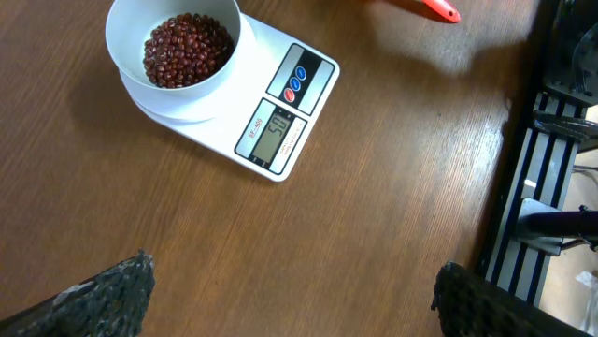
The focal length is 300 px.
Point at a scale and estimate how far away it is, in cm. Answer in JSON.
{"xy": [252, 120], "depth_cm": 32.2}
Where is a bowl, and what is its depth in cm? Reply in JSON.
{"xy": [135, 15], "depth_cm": 28.9}
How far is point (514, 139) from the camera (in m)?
0.355
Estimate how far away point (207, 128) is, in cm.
31.5
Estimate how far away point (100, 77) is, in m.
0.348
